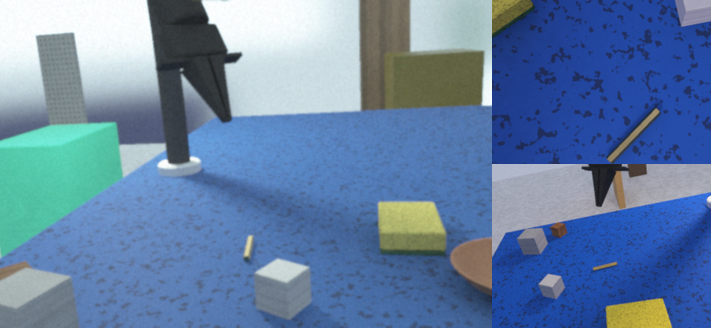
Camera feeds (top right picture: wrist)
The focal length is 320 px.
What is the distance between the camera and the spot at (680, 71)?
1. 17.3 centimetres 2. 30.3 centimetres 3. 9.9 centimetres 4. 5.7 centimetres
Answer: 2
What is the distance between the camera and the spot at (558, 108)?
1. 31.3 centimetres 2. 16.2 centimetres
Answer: 1
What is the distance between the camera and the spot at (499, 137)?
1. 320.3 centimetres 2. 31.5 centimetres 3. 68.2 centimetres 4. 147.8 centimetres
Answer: 2
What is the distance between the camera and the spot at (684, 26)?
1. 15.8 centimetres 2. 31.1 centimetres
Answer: 2
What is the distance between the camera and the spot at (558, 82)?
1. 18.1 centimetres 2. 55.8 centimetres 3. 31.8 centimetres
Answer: 3
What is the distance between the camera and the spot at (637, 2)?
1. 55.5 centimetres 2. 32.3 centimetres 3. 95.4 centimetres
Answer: 2
